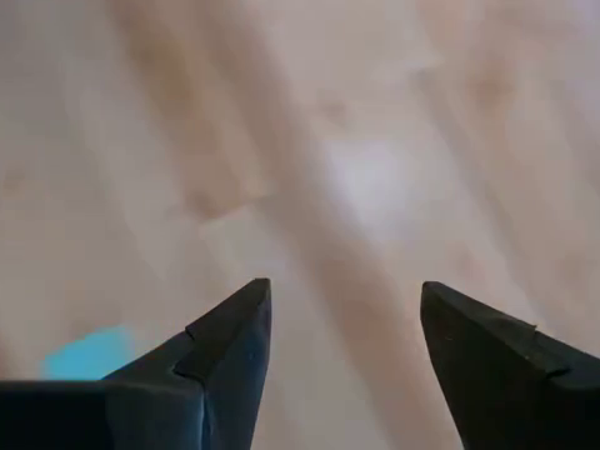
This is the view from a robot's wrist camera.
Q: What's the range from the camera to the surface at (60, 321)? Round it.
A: About 24 cm.
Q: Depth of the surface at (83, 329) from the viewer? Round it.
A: About 24 cm.
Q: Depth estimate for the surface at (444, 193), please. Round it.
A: About 23 cm.
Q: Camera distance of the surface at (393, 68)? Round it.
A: About 24 cm.
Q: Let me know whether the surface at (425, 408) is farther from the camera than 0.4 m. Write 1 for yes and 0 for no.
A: 0
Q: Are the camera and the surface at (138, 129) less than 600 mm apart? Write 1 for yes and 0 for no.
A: 1
